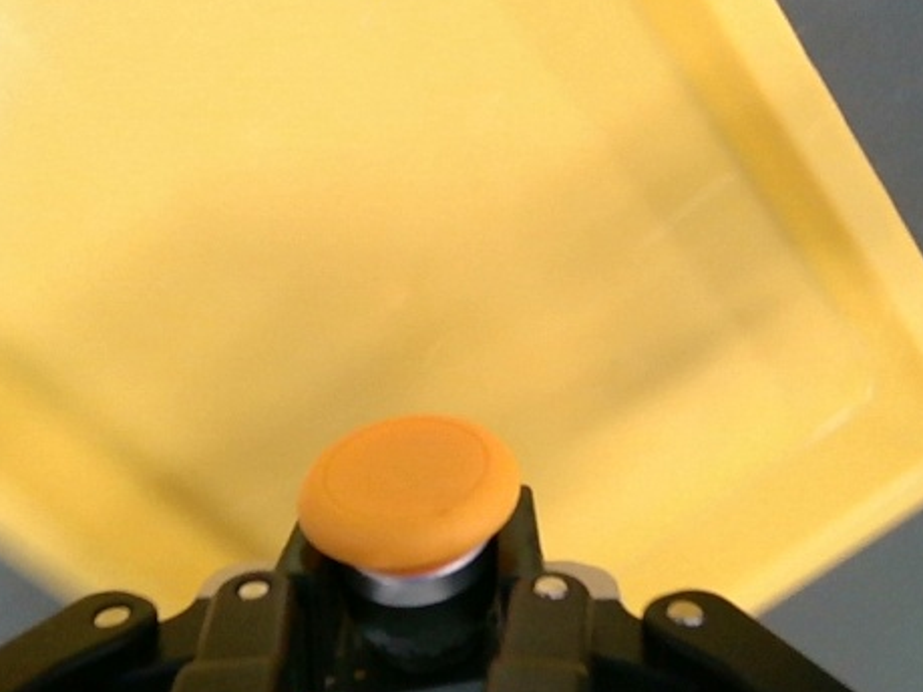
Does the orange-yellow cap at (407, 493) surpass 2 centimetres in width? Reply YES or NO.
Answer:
YES
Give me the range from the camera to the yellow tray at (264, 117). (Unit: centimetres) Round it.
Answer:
22
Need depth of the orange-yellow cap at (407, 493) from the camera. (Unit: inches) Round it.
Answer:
5
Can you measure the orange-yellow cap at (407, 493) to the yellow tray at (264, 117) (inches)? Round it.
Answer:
5
